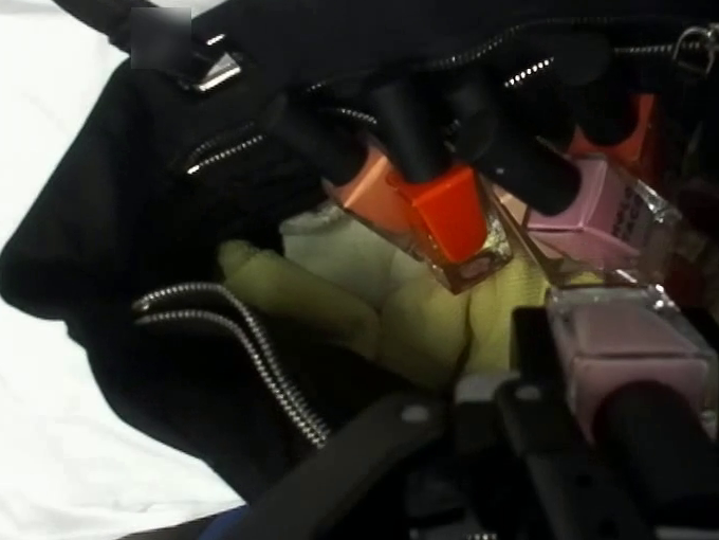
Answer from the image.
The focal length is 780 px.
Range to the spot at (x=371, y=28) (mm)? 233 mm
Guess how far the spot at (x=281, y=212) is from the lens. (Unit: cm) 30.7 cm
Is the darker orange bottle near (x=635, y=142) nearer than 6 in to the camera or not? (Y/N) N
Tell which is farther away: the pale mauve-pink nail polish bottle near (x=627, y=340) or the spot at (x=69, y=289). the spot at (x=69, y=289)
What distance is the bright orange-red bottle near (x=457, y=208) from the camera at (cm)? 25.5 cm
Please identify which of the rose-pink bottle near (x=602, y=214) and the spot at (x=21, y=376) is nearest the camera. the rose-pink bottle near (x=602, y=214)
